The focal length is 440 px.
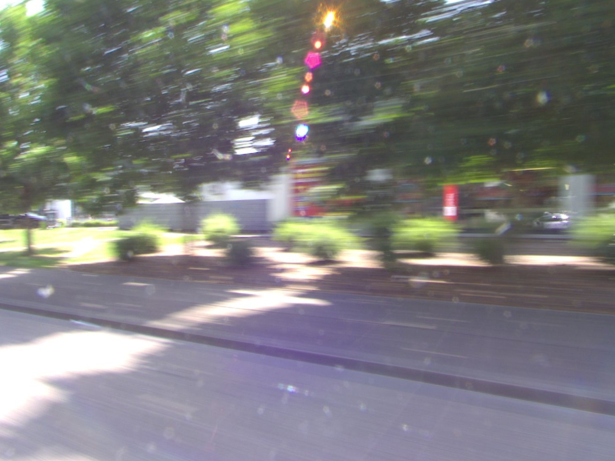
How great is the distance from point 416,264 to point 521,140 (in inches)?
192

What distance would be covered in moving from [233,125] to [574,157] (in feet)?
20.6

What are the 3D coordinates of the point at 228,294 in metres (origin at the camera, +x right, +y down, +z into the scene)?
(-1.48, 1.15, 8.01)

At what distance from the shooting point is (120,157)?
10.7m

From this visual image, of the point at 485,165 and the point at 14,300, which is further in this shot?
the point at 485,165

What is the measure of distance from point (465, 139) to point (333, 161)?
3.68 m

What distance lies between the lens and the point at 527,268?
10.0m

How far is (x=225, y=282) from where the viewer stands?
9434 mm

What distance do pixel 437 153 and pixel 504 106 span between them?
1.48 m

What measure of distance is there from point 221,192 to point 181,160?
1320 centimetres

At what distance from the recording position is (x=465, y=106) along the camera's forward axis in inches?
212

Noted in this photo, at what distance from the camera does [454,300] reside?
7.50m

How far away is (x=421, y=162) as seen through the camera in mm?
5608

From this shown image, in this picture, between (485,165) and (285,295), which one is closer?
(285,295)

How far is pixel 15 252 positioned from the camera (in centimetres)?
1635

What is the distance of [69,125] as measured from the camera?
32.1ft

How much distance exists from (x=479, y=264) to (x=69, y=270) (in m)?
10.3

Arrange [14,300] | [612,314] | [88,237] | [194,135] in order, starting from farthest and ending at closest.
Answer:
[88,237], [194,135], [14,300], [612,314]

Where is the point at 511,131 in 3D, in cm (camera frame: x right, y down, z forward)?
(270, -127, 611)

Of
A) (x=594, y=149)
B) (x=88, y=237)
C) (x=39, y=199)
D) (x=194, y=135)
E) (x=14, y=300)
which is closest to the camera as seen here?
(x=594, y=149)

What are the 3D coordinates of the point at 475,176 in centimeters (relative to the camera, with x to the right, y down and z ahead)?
(398, -124, 1087)

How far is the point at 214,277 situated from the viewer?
389 inches

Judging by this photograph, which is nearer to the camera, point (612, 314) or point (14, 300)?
point (612, 314)
